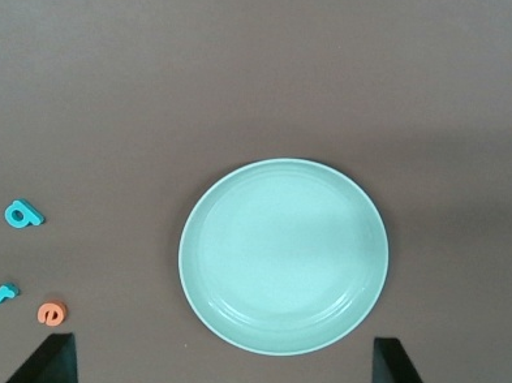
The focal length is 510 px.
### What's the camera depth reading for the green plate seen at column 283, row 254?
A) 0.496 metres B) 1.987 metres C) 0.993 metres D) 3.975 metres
A

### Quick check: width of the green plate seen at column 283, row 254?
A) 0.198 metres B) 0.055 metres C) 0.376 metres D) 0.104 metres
A

